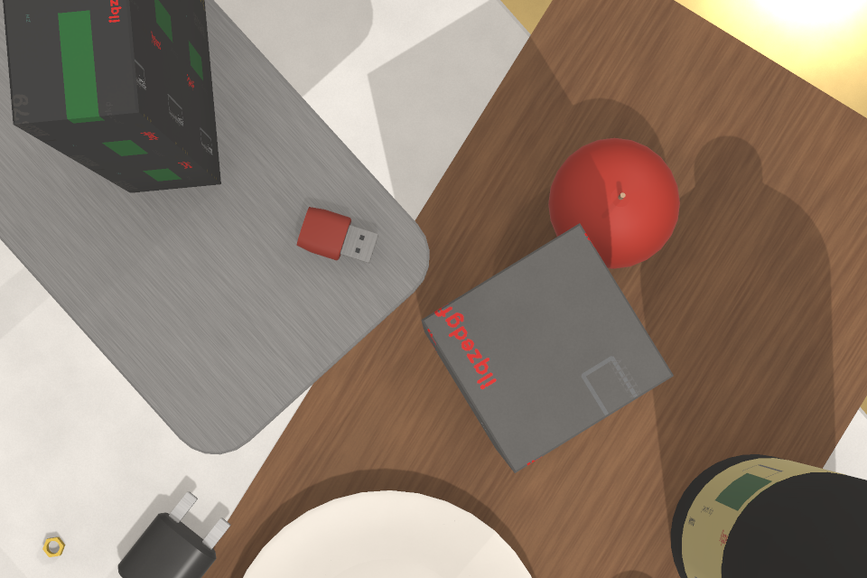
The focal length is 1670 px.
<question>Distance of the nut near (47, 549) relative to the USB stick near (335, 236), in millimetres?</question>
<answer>316</answer>
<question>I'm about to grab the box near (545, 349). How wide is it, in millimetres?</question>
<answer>76</answer>
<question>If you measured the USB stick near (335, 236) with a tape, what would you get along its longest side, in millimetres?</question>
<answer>29</answer>
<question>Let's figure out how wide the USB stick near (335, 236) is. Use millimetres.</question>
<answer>18</answer>
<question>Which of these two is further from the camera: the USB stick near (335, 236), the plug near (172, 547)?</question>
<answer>plug</answer>
